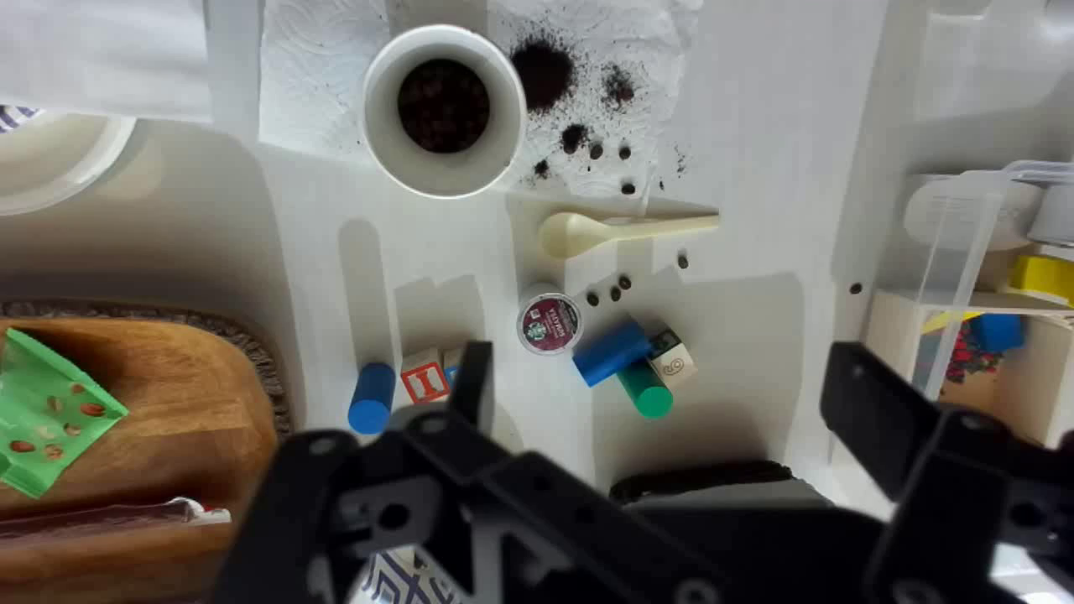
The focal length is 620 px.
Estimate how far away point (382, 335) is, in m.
0.479
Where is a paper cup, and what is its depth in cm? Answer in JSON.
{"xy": [438, 174], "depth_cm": 37.4}
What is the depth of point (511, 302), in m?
0.485
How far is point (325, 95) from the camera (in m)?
0.414
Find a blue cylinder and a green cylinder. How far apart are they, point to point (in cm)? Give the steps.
Blue cylinder: pixel (602, 359), depth ≈ 48.4 cm
Green cylinder: pixel (647, 391), depth ≈ 46.1 cm
Difference across the image ≈ 3.8 cm
Depth difference = 48.4 - 46.1 = 2.3 cm
Total distance = √(difference across the image² + depth difference²) = √(3.8² + 2.3²) = 4.4 cm
